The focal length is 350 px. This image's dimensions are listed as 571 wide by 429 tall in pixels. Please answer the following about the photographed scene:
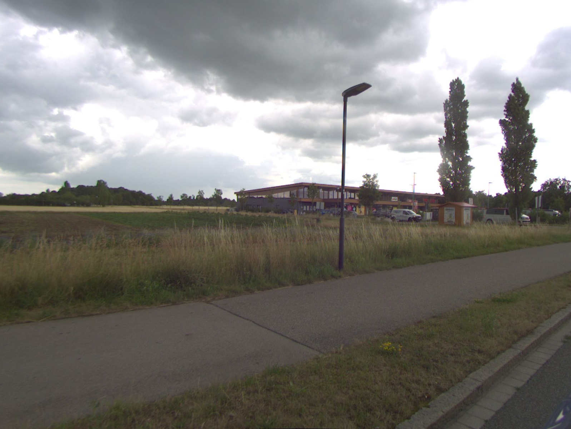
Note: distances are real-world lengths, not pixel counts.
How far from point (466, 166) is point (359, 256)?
134 feet

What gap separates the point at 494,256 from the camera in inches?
446

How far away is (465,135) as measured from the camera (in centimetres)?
4269

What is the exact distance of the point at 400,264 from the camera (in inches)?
366

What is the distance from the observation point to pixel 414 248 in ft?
35.8

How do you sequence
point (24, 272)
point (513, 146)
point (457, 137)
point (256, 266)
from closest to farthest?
point (24, 272) < point (256, 266) < point (513, 146) < point (457, 137)

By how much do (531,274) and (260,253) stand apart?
6.25 meters

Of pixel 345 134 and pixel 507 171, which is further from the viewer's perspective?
pixel 507 171

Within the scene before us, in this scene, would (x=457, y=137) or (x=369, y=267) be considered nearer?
(x=369, y=267)

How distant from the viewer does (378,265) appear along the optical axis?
902cm

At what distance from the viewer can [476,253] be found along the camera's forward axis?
11.9m

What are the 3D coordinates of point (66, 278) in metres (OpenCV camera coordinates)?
(-3.46, 0.98, 5.80)

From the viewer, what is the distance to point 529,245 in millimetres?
14948

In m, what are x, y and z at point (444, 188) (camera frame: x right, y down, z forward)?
(20.06, -3.11, 43.66)

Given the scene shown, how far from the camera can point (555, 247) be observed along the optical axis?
1417 centimetres

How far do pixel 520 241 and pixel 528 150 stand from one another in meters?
26.5

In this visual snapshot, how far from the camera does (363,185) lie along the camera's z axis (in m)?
54.3

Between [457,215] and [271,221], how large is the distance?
19.0 m

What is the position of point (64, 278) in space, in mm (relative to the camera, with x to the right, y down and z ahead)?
(-3464, 967, 5738)

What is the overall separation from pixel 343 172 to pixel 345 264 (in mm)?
2114

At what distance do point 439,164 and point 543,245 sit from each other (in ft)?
100.0

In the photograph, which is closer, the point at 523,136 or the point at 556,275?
the point at 556,275

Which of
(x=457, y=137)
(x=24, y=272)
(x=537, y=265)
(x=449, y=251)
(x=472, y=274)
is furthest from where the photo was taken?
(x=457, y=137)
